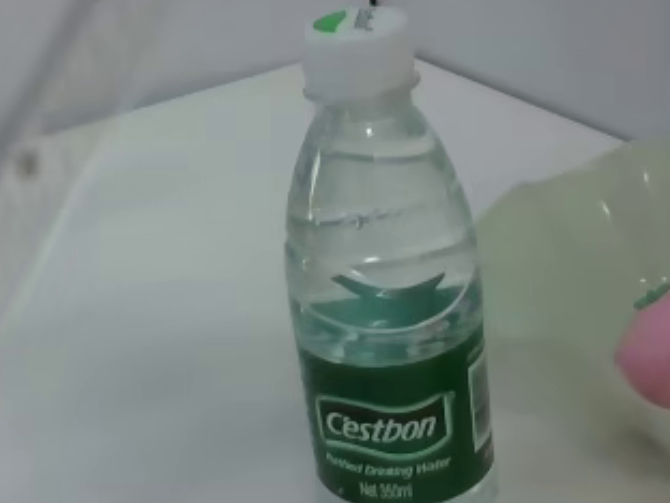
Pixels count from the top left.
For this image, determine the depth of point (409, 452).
Measured from the camera, point (409, 452) is 401 mm away.
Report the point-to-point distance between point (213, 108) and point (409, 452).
The distance of point (213, 108) from point (409, 452) is about 534 mm.
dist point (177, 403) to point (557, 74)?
Point (177, 403) and point (557, 74) are 357 mm apart.
